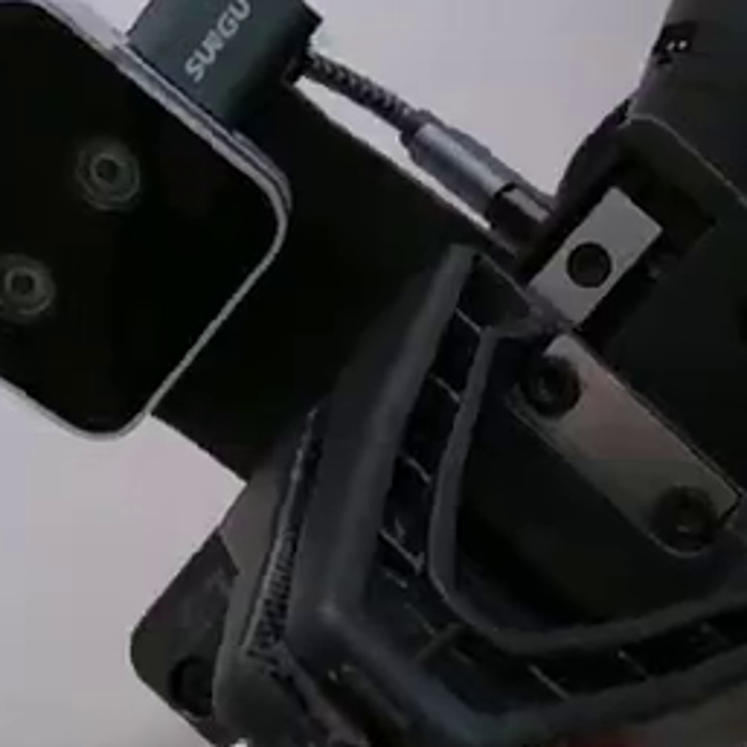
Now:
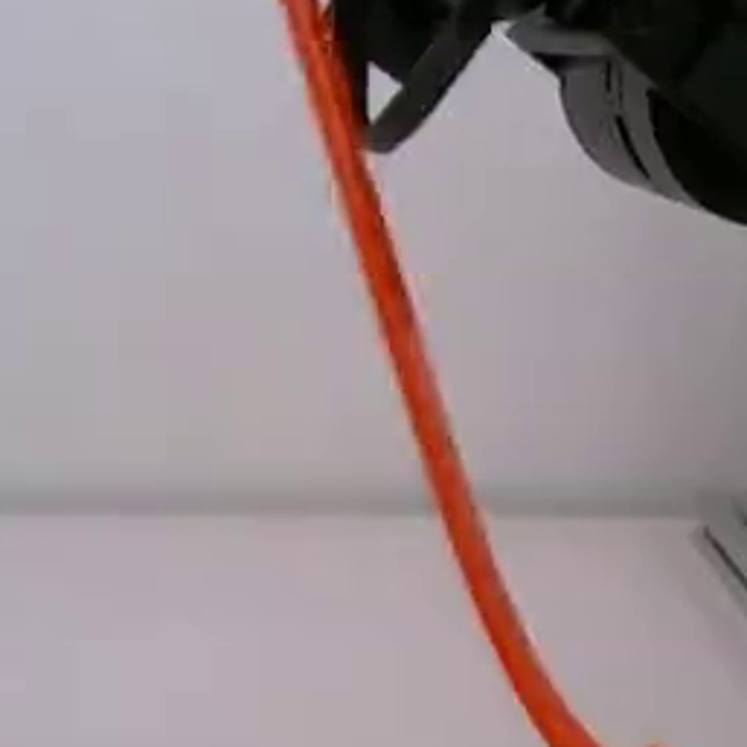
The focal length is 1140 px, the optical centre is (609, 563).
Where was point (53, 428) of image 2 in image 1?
hidden
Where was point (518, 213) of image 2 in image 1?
hidden
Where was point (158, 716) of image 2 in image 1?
out of view
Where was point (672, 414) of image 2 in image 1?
hidden
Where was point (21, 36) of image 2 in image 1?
hidden
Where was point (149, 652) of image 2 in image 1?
out of view
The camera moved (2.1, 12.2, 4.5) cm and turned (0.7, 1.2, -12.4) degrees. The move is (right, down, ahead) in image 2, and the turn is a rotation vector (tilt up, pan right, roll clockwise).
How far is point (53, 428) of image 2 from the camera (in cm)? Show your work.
Match in image 1: hidden, so can't triangulate
Depth by eye ≈ 83.6 cm
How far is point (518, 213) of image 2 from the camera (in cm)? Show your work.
Match in image 1: hidden, so can't triangulate
Depth by eye ≈ 84.1 cm
